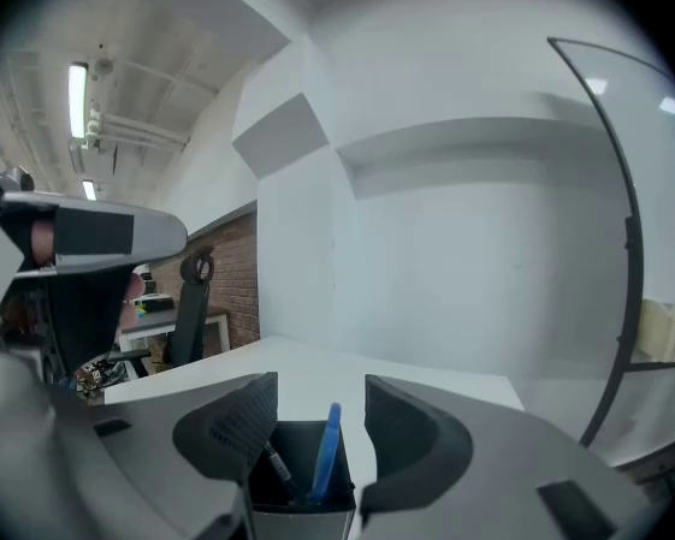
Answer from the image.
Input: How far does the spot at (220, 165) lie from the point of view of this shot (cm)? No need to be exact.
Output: 111 centimeters
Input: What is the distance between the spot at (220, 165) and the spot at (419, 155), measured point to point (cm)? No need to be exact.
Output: 131 centimeters
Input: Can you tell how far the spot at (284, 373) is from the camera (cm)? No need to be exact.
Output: 41 centimeters
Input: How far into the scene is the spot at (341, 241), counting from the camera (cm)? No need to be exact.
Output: 61 centimeters
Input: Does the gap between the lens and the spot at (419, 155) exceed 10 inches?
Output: Yes
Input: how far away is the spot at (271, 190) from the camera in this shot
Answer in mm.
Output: 736 millimeters
